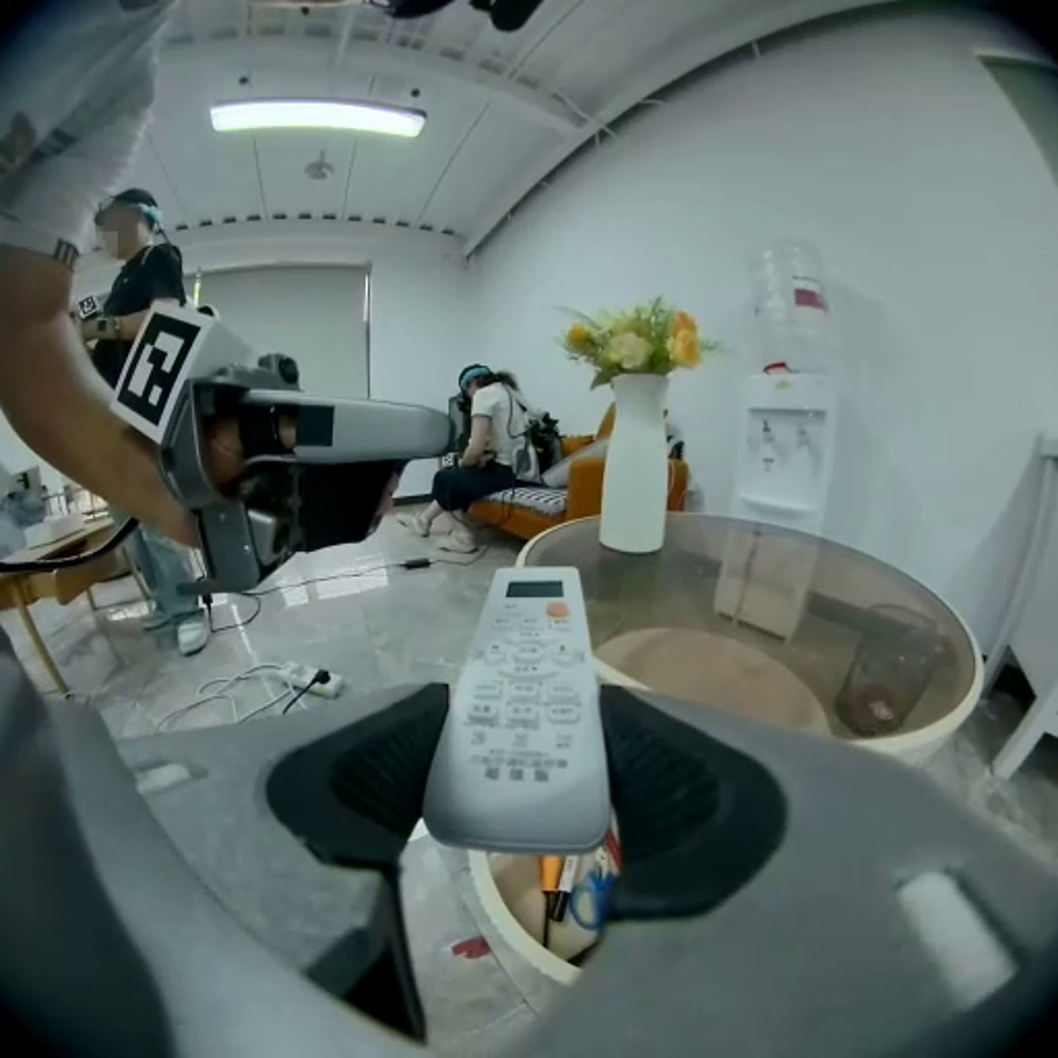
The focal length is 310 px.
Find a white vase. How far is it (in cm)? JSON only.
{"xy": [635, 490], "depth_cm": 40.4}
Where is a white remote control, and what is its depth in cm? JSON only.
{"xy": [515, 780], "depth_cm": 7.4}
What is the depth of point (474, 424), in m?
1.591
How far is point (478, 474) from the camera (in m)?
1.684
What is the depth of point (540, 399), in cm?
230.3
